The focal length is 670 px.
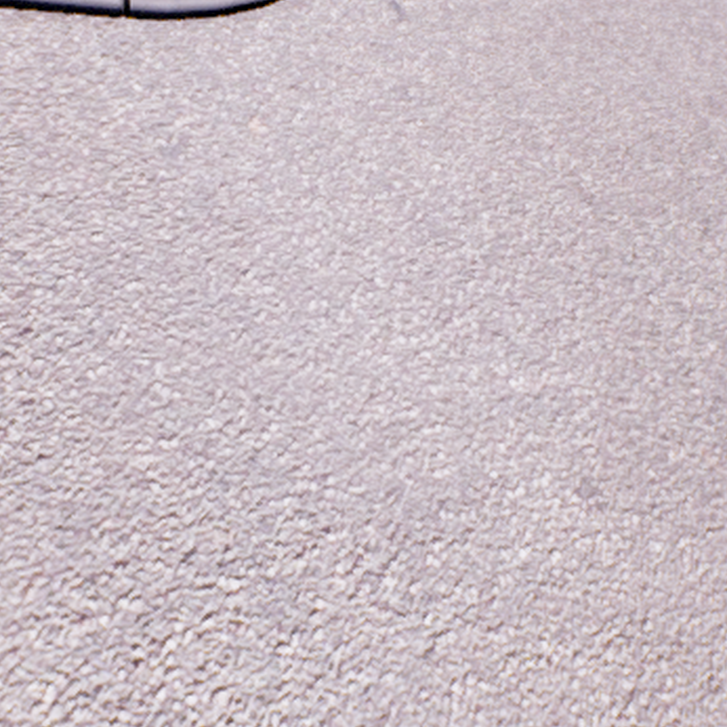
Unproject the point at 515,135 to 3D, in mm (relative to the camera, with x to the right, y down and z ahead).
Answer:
(750, -1155, 3345)

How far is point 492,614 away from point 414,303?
1123mm

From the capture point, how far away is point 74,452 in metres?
2.03

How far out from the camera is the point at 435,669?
2.25m

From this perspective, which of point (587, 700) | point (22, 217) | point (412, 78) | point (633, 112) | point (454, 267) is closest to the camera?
point (22, 217)

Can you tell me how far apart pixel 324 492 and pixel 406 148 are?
1.63 meters

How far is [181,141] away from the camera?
2.58 m

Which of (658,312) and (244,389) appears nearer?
(244,389)

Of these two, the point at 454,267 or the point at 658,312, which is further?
the point at 658,312

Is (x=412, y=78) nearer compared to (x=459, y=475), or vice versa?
(x=459, y=475)

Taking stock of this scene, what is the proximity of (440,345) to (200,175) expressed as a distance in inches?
45.8

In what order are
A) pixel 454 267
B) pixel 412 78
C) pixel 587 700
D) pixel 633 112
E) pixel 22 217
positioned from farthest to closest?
pixel 633 112 > pixel 412 78 > pixel 454 267 > pixel 587 700 > pixel 22 217

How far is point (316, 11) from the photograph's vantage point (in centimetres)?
315

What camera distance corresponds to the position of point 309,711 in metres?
2.06

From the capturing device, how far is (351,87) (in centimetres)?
305

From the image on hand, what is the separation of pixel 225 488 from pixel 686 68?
12.6 ft

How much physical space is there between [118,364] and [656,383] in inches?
87.7

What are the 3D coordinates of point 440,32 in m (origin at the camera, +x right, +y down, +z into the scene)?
(0.40, -1.77, 3.44)

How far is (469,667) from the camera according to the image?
229 cm

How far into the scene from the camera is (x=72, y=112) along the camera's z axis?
7.97 ft

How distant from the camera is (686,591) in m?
2.72

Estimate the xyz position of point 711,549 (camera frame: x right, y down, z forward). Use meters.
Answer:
(1.29, 0.67, 2.83)

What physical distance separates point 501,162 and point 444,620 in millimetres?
2041
